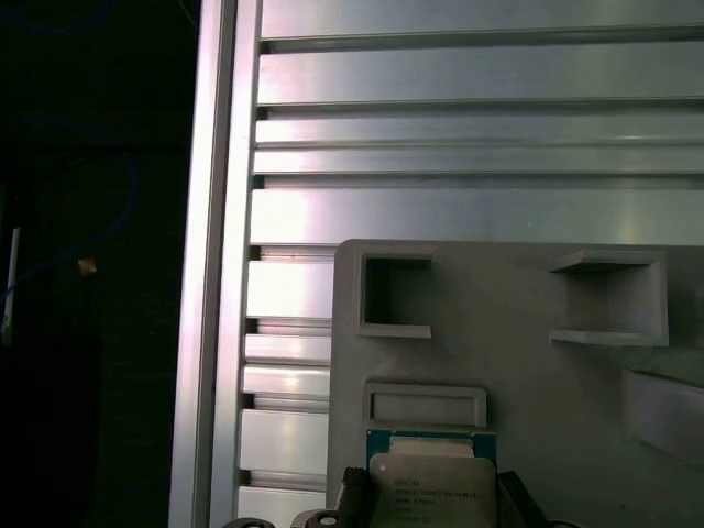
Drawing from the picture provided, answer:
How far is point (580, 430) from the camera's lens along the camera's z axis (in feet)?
0.677

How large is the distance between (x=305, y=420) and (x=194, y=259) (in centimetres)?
10.4

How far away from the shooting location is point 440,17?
9.25 inches

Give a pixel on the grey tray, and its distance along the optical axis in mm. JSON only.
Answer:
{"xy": [517, 362], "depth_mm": 212}

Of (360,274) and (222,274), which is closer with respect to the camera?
(360,274)

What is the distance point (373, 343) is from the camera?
220mm

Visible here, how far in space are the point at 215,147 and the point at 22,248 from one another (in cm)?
111.5

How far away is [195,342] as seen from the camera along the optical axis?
23.1 centimetres

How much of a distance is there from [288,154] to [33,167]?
117.9 centimetres

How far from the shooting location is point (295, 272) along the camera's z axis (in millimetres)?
232

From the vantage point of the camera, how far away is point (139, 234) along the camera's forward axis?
3.449 feet

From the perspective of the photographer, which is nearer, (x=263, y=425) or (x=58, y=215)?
(x=263, y=425)

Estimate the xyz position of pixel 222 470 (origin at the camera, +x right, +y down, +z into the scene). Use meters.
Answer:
(-0.068, 0.105, 0.227)

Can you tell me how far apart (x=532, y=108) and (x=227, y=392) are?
220 mm

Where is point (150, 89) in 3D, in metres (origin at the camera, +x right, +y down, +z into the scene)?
(-0.511, -0.454, 1.088)

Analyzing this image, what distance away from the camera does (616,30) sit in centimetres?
22.6

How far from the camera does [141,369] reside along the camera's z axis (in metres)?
1.018

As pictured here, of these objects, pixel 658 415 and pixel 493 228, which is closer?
pixel 658 415
